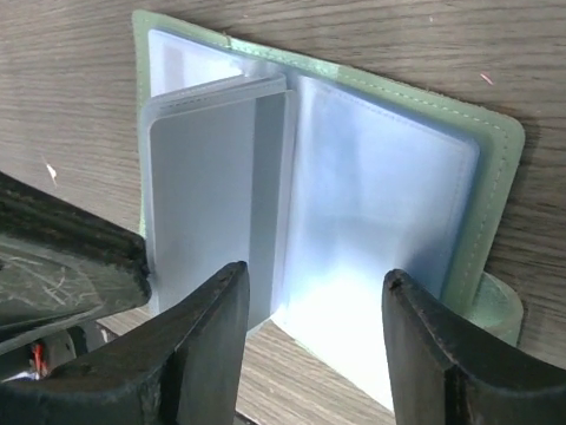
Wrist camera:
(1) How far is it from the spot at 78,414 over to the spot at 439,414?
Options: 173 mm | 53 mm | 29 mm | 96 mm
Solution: 53 mm
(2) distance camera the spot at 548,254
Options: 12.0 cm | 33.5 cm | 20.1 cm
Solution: 12.0 cm
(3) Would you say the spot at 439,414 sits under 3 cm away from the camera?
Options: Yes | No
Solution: No
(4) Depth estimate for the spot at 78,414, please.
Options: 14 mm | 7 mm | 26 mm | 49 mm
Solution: 49 mm
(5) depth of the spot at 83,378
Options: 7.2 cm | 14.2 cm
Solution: 7.2 cm
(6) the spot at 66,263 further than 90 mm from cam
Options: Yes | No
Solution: Yes
